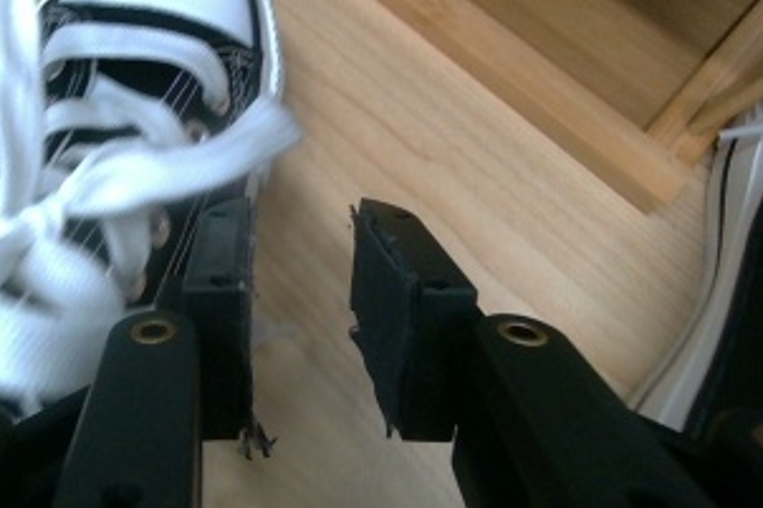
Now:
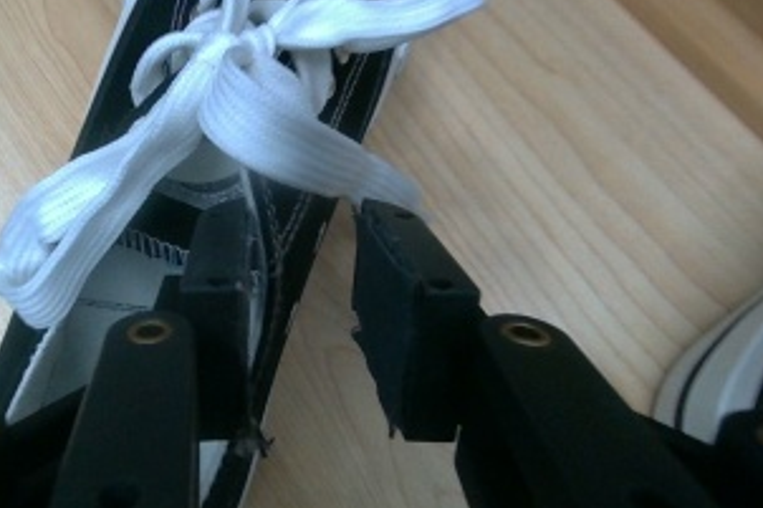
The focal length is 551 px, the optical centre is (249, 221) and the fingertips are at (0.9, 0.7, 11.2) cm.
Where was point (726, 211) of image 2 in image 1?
[613, 282]
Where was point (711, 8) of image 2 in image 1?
[565, 84]
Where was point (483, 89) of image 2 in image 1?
[361, 185]
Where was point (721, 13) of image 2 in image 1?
[575, 88]
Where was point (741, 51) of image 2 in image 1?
[599, 123]
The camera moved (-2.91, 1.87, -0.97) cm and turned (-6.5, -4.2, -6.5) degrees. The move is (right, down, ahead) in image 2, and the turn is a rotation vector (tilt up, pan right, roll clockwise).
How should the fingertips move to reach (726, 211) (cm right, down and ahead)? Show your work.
In image 1: (613, 282)
Lens distortion: small
Without the rotation = (613, 282) rotated by (6.5, 4.2, 6.5) degrees = (663, 266)
Disparity in x = 663 - 726 = -63 px
Pixels from centre = 663 - 249 = 414 px
Depth = (focal length * move right - pixels from centre * move ahead) / disparity = (551 * (-2.91) - 414 * (-0.97)) / (-63) = (-1603.41 - (-401.58)) / (-63) = -1201.83 / (-63) = 19.1 cm
Right of the camera: about 16.7 cm
Down from the camera: about -0.4 cm
From the fingertips = (right, down, depth) - fingertips = (16.7, -0.4, 19.1) - (0.9, 0.7, 11.2) = (15.8, -1.1, 7.9) cm
If I closed now, would that point be between the fingertips? no
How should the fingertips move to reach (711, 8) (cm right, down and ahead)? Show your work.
In image 1: (565, 84)
Lens distortion: small
Without the rotation = (565, 84) rotated by (6.5, 4.2, 6.5) degrees = (651, 50)
Disparity in x = 651 - 711 = -60 px
Pixels from centre = 651 - 249 = 402 px
Depth = (focal length * move right - pixels from centre * move ahead) / disparity = (551 * (-2.91) - 402 * (-0.97)) / (-60) = (-1603.41 - (-389.94)) / (-60) = -1213.47 / (-60) = 20.2 cm
Right of the camera: about 17.1 cm
Down from the camera: about -7.9 cm
From the fingertips = (right, down, depth) - fingertips = (17.1, -7.9, 20.2) - (0.9, 0.7, 11.2) = (16.2, -8.6, 9.0) cm
If I closed now, would that point be between the fingertips? no
